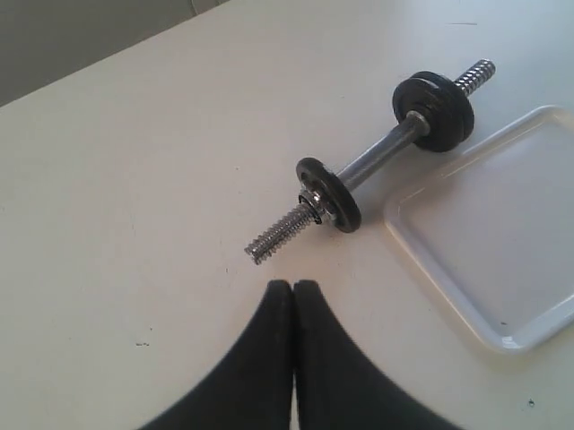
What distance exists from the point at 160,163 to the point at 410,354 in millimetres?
368

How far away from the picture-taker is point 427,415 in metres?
0.062

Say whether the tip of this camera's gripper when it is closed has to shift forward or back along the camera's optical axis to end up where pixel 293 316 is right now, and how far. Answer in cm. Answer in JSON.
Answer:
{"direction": "back", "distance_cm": 2.5}

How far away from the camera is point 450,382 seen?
39.0cm

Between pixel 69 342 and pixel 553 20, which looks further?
pixel 553 20

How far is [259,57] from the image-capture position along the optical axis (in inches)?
25.43

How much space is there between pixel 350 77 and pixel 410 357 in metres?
0.367

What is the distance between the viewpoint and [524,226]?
0.455 metres

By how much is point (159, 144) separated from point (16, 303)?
24.4cm

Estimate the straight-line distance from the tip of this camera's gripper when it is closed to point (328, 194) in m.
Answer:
0.307

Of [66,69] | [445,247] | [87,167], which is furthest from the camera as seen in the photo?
[66,69]

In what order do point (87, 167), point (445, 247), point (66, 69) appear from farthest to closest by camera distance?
1. point (66, 69)
2. point (87, 167)
3. point (445, 247)

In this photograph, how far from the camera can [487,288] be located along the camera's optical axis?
0.427m

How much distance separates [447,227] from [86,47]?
2.105 feet

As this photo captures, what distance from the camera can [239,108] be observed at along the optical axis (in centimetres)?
59.8

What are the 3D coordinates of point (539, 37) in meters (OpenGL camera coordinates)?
(0.339, 0.211, -0.594)

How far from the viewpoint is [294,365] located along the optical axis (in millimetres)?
95

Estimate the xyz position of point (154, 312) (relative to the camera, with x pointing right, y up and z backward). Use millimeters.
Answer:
(-136, -122, -462)

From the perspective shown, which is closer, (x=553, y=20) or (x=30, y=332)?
(x=30, y=332)

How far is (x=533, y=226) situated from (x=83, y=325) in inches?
18.65

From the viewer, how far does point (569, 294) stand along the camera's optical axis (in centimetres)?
41.5

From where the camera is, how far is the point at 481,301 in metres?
0.422

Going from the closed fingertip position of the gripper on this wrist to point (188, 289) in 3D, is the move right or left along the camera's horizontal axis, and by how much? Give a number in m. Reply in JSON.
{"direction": "left", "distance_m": 0.104}

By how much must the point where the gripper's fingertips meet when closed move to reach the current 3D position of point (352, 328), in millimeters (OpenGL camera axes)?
(64, -97, -308)

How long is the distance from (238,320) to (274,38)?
0.421m

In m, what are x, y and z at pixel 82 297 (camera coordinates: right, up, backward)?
(-0.219, -0.111, -0.481)

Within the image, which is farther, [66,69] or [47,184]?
[66,69]
